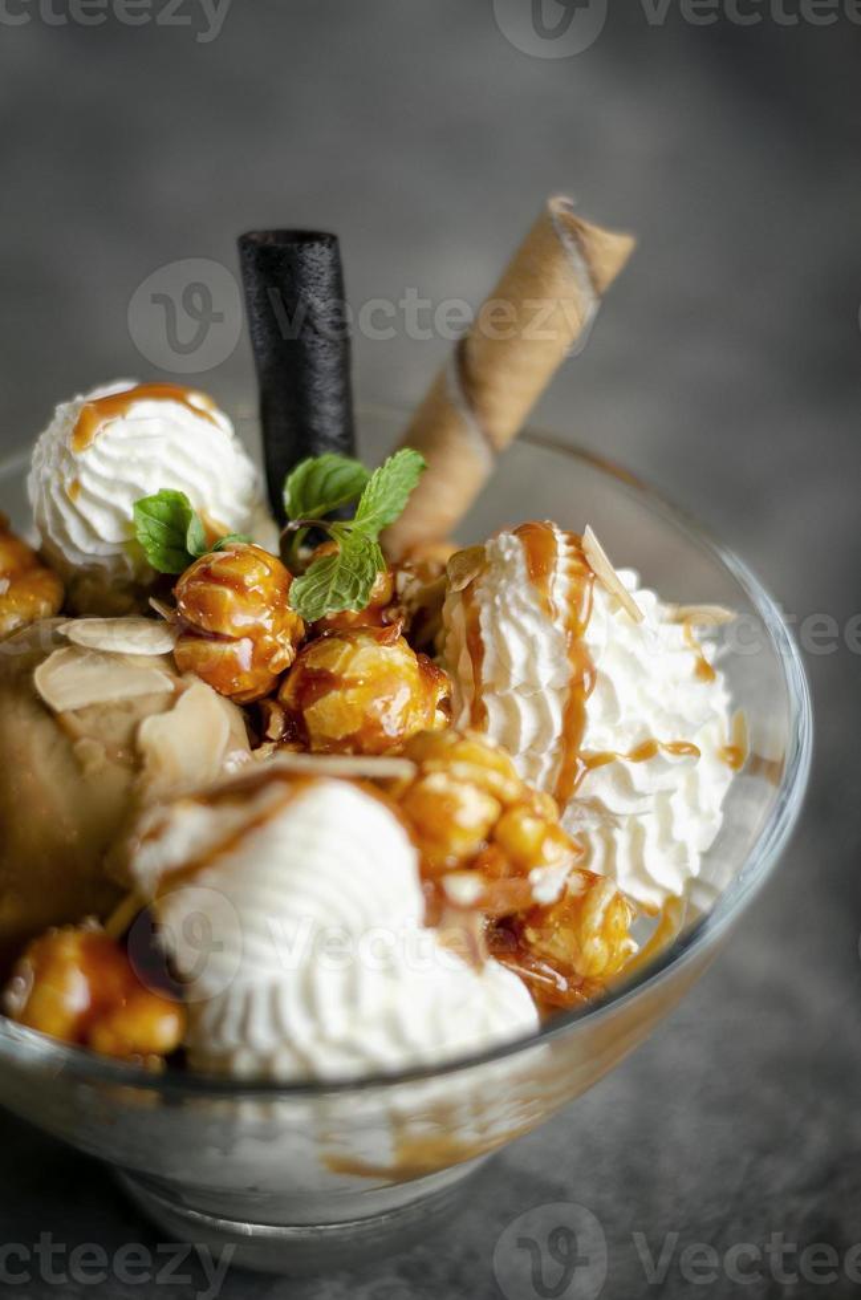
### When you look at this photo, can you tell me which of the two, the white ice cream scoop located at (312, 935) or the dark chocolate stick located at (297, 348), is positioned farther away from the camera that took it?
dark chocolate stick

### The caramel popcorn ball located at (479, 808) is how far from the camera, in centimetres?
29.0

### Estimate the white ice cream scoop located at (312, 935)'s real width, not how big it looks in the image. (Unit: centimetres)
5.2

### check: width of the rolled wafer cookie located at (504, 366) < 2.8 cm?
Yes.

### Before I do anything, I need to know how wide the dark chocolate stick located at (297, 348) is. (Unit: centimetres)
1.5

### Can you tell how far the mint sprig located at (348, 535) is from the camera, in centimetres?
32.8

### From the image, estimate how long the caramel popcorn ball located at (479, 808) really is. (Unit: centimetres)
2.6

